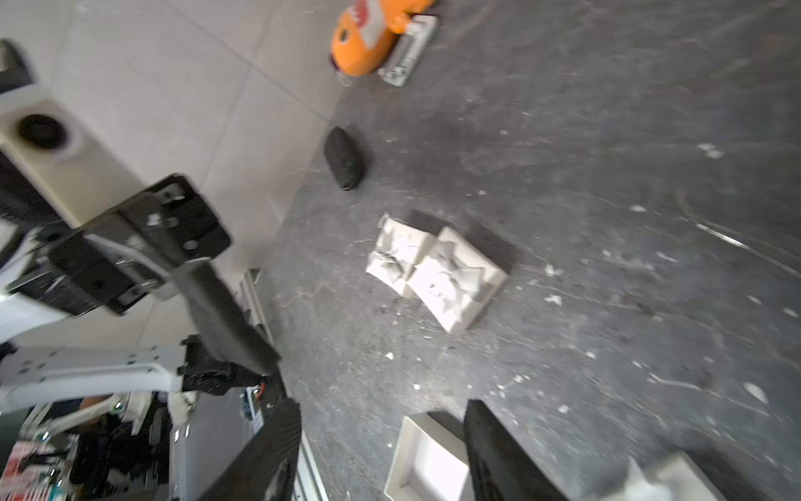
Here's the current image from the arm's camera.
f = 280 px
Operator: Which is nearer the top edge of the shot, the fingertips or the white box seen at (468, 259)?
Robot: the white box seen at (468, 259)
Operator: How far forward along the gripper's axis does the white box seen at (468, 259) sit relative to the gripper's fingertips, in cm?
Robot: 17.5 cm
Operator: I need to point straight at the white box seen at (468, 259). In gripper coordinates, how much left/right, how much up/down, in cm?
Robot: 7.3 cm right and 3.9 cm down
